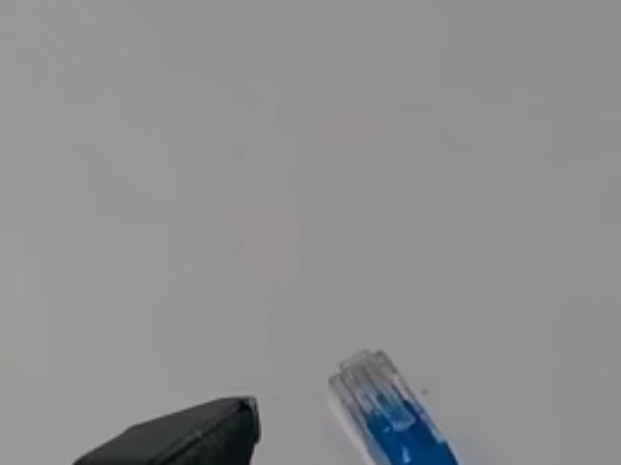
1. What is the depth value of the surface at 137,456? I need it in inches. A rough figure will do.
approximately 3in
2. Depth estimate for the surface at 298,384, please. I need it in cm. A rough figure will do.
approximately 17cm
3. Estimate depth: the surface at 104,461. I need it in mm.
approximately 79mm
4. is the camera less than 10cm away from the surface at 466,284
no
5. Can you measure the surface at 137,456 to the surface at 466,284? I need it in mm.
approximately 107mm
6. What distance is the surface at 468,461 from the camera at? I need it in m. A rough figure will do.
approximately 0.16m
